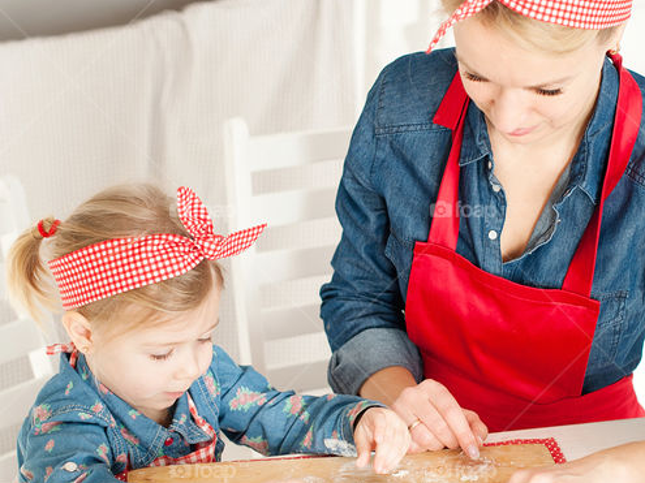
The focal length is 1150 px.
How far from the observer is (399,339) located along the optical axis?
4.79 ft

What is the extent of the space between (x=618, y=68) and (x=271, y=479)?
65 centimetres

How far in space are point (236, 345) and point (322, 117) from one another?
53 cm

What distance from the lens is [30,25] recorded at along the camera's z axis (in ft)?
8.00

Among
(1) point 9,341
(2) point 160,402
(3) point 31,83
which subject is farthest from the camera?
(3) point 31,83

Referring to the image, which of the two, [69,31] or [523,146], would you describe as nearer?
[523,146]

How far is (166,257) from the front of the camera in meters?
1.15

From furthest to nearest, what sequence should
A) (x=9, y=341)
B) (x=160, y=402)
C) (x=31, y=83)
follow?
1. (x=31, y=83)
2. (x=9, y=341)
3. (x=160, y=402)

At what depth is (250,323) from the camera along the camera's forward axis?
1824 mm

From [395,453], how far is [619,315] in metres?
0.38

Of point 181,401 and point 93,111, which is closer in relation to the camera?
point 181,401

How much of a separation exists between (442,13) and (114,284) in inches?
18.5

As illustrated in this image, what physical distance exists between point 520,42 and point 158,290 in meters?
0.44

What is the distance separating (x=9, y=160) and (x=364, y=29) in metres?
0.75

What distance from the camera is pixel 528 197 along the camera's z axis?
1393 mm

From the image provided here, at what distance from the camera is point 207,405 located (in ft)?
4.21

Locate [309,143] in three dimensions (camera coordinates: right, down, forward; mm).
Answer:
(-19, -149, 1757)

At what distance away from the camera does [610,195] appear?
1316 mm

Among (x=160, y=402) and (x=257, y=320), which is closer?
(x=160, y=402)

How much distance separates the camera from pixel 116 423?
1.21 meters

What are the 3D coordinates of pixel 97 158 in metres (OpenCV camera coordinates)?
(-0.44, -0.16, 2.29)

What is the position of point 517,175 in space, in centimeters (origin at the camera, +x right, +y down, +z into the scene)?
(24, -8, 140)

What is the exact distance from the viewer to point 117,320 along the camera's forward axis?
118 cm
